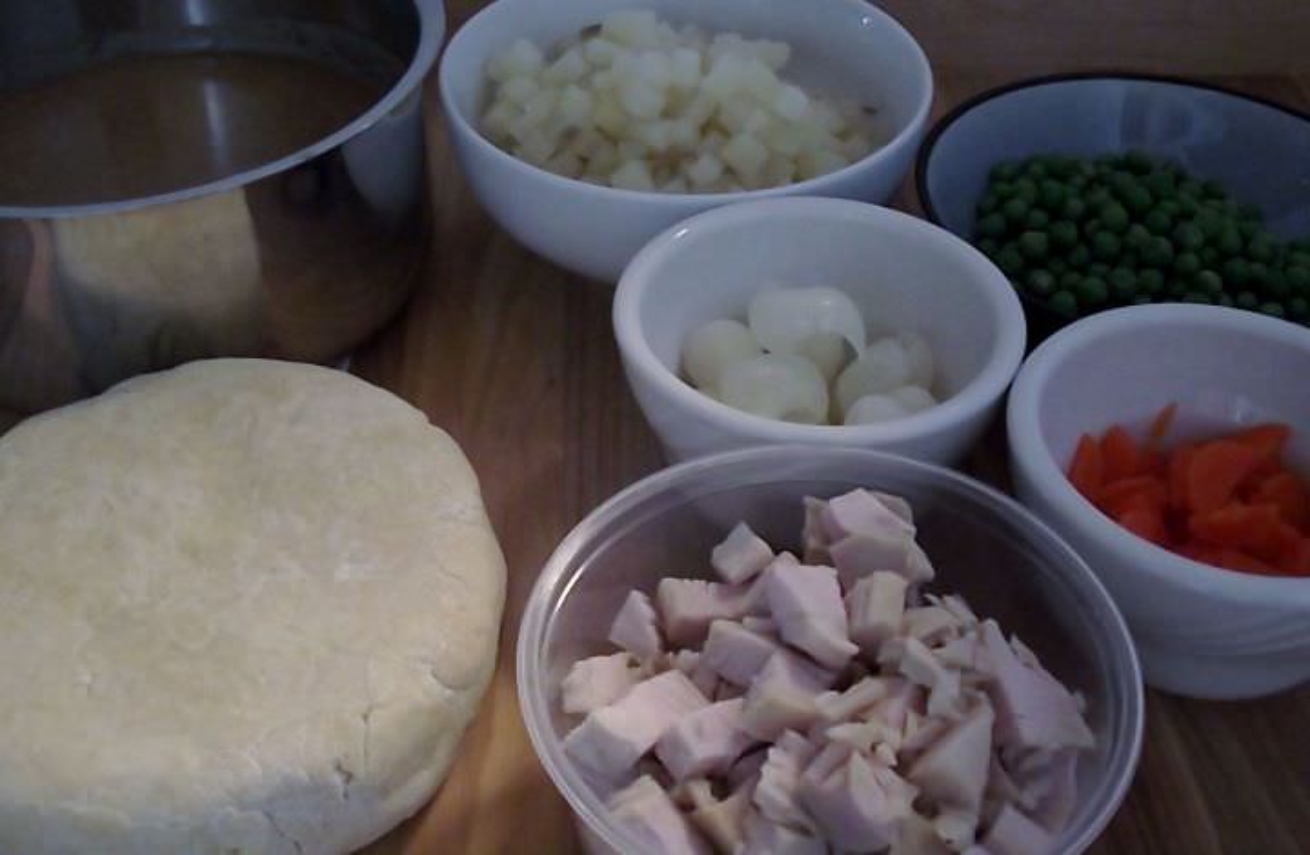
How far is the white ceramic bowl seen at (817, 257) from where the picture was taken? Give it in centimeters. 52 centimeters.
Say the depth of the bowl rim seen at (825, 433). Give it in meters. 0.46 meters.
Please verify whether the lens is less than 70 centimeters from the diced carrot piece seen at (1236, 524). Yes.
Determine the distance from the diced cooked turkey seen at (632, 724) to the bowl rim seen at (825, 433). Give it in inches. 3 inches.
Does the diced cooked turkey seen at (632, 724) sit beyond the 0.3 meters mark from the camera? Yes.
